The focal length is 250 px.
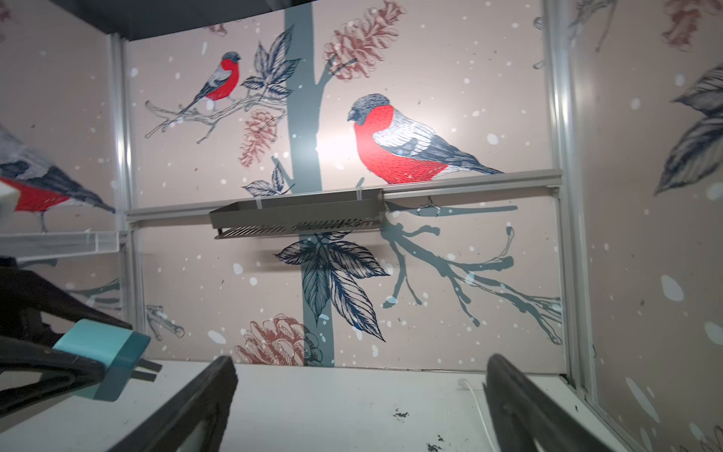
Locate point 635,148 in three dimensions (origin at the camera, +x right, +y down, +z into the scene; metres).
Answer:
(0.412, -0.103, 0.379)

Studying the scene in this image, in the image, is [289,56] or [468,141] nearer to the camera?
[468,141]

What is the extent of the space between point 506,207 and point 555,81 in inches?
10.94

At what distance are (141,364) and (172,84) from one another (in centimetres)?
90.5

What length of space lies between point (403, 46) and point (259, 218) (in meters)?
0.55

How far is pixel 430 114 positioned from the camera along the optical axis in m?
0.65

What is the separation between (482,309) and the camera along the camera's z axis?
622mm

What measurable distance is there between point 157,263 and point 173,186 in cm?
23.4

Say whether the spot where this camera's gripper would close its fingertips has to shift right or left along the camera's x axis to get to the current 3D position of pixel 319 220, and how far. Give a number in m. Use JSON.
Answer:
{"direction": "left", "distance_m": 0.085}

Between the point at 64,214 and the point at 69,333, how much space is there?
775 millimetres

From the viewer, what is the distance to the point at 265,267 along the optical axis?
74.3 centimetres

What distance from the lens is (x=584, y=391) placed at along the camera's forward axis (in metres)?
0.55

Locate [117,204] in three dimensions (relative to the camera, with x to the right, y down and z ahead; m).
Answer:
(-0.749, -0.050, 0.781)

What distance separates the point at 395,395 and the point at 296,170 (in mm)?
576

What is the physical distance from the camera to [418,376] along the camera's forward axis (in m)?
0.59

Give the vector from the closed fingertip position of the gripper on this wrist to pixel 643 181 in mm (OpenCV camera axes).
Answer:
(416, -106, 277)

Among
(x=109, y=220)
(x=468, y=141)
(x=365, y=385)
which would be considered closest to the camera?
(x=365, y=385)

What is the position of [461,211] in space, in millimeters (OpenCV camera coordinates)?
(252, -25, 633)

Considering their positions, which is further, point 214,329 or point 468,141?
point 214,329

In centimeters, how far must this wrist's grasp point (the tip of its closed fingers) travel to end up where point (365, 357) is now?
65.0

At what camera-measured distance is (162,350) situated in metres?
0.79

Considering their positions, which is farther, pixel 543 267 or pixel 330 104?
pixel 330 104

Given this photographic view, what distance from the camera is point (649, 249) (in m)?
0.37

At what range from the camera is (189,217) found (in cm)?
78.7

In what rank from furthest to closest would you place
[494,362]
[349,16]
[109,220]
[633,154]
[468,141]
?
[109,220] → [349,16] → [468,141] → [633,154] → [494,362]

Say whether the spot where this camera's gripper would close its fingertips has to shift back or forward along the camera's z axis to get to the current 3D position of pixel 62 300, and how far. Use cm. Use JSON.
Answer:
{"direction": "forward", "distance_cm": 8.5}

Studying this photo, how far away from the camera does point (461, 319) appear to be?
63.2cm
